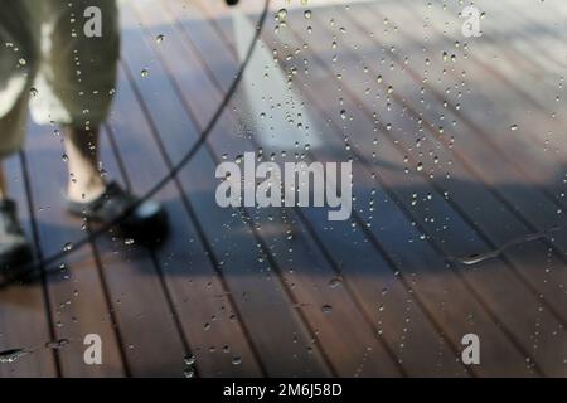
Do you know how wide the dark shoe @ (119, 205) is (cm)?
Approximately 10.6 centimeters

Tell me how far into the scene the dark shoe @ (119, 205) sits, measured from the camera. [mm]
Approximately 2919 millimeters

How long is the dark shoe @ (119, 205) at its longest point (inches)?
Approximately 10.6 inches

